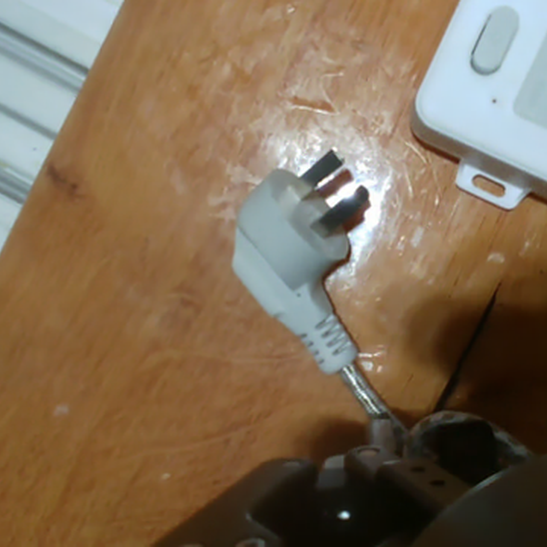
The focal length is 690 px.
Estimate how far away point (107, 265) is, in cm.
25.1
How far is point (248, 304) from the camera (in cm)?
24.9
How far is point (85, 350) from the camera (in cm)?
25.2
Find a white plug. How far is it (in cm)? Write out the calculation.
Location: (290, 236)
Edges: (235, 255), (338, 263)
Size in pixels = sqrt((338 - 235)^2 + (263 - 255)^2) = 103 px
Physical size ≈ 3.4 cm
Distance from the camera = focal length * physical size / size in pixels = 690 * 3.4 / 103 = 22.8 cm
